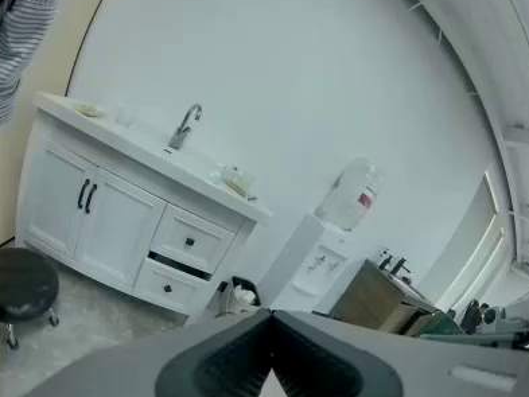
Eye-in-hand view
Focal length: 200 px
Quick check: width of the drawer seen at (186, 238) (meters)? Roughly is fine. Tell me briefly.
Around 0.28 metres, I'd say.
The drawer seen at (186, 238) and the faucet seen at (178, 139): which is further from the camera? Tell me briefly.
The faucet is deeper.
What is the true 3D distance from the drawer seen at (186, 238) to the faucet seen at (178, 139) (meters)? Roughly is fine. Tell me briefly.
0.53 metres
